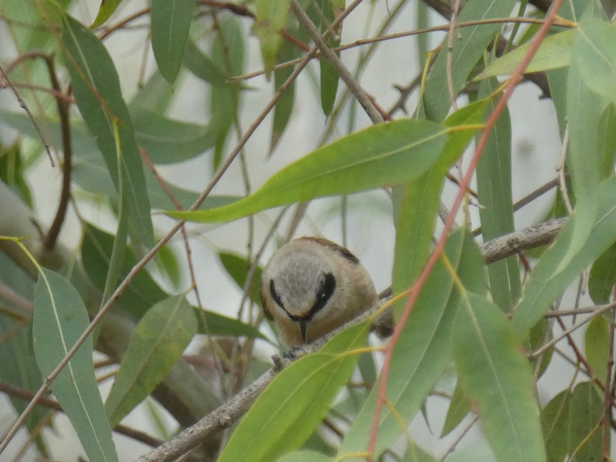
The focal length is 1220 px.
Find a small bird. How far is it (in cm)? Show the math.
Pixel: (316, 289)
Opposite edges: (261, 284), (378, 296)
Size in the image = √((378 - 261)² + (296 - 284)²) = 118 px
Physical size ≈ 4.5 cm
Distance from the camera = focal length × physical size / size in the image = 1220 × 4.5 / 118 = 46.5 cm
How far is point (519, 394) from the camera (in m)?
0.29
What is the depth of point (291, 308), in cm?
45.0
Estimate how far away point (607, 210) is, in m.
0.32
